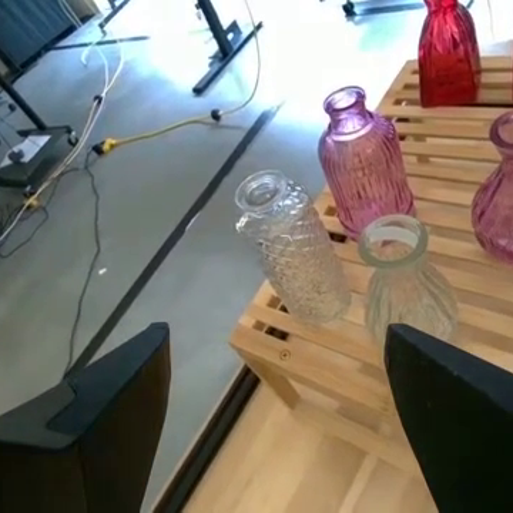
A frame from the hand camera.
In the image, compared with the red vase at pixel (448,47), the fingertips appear lower.
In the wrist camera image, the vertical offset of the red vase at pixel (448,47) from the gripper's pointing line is 97 mm up.
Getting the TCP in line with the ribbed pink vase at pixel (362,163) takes 83 mm right and 7 mm up.
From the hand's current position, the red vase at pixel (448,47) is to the right.
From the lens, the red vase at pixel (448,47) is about 429 mm away.
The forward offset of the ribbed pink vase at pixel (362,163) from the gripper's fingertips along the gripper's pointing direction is 248 mm.
